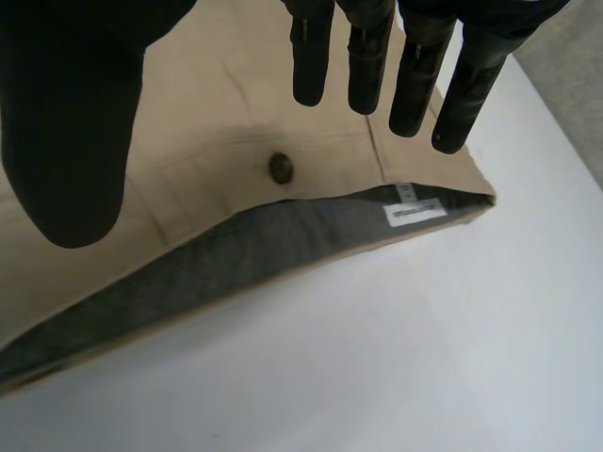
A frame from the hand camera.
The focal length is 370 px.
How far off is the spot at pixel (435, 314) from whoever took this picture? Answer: The camera is separated from the spot at pixel (435, 314) by 25.7 cm.
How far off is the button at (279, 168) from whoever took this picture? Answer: The camera is separated from the button at (279, 168) by 21.7 cm.
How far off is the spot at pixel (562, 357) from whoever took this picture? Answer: The camera is separated from the spot at pixel (562, 357) by 32.4 cm.
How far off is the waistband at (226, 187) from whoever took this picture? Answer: The camera is separated from the waistband at (226, 187) by 19.1 cm.
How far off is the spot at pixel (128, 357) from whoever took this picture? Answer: The camera is separated from the spot at pixel (128, 357) by 15.0 cm.
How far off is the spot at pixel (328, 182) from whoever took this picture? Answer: The camera is separated from the spot at pixel (328, 182) by 23.9 cm.
